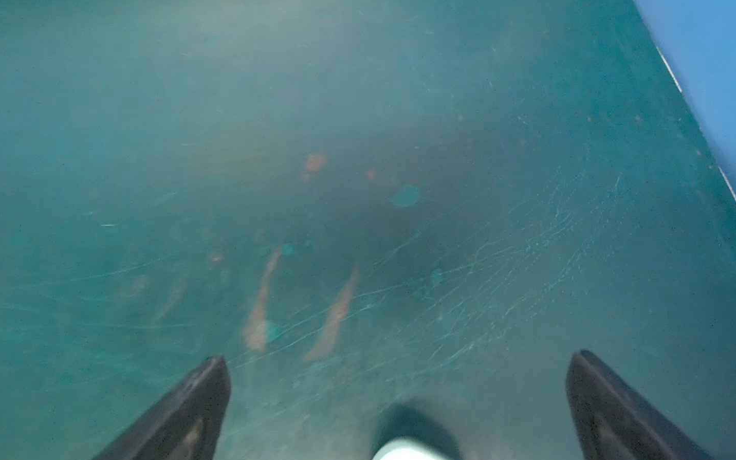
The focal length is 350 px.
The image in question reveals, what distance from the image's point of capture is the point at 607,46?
0.864 ft

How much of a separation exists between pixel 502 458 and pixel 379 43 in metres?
0.271

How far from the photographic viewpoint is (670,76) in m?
0.256

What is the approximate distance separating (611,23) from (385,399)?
0.331m

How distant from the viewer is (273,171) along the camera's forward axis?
0.242m

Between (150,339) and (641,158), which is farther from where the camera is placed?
(641,158)

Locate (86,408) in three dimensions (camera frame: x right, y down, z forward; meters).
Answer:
(-0.151, 0.087, 0.214)

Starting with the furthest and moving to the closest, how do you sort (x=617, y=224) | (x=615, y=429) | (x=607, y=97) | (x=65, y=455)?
(x=607, y=97)
(x=617, y=224)
(x=65, y=455)
(x=615, y=429)

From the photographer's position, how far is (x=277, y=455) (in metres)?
0.206

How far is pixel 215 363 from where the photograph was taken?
10.0cm

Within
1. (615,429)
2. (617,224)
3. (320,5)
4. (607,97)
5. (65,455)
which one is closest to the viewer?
(615,429)

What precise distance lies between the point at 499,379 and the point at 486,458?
0.120 feet

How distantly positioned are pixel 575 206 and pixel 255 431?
236mm

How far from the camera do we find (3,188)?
24.2 centimetres

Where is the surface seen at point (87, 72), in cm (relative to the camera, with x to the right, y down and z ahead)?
(-21.3, -11.3, 26.3)

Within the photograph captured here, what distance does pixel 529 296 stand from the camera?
22.1cm

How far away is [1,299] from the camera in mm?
227

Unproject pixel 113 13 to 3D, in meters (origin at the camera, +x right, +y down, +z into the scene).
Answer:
(-0.209, -0.167, 0.275)

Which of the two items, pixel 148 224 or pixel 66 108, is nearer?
pixel 148 224

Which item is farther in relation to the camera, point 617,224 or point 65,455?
point 617,224

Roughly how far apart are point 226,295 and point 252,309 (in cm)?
1.8

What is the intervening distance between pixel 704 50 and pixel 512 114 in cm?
18.9

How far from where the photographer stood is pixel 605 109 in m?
0.250
